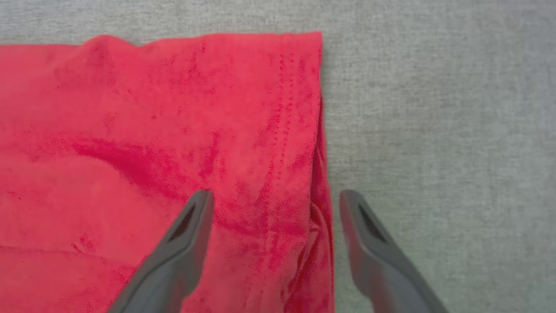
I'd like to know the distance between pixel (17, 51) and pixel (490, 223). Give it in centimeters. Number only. 23.9
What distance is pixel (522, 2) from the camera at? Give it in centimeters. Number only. 14.7
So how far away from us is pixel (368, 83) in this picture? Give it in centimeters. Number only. 14.7
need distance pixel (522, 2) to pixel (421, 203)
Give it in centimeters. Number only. 10.2
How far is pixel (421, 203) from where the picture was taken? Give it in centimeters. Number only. 14.2
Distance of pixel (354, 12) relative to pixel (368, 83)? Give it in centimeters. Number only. 3.4
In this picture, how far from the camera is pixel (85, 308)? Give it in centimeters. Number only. 14.8
